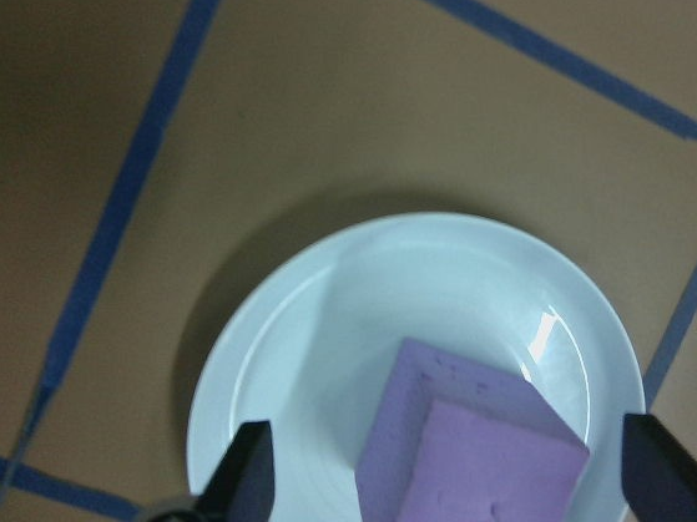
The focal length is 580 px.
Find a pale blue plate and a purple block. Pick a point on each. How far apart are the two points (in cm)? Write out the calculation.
Pale blue plate: pixel (286, 334), depth: about 23.3 cm
Purple block: pixel (478, 446), depth: about 18.5 cm
Difference in the image plane: about 7.6 cm
Depth difference = 23.3 - 18.5 = 4.8 cm
Distance = sqrt(difference in the image plane^2 + depth difference^2) = sqrt(7.6^2 + 4.8^2) = 9.0 cm
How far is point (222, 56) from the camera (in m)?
0.223
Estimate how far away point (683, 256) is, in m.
0.264
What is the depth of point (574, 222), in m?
0.254
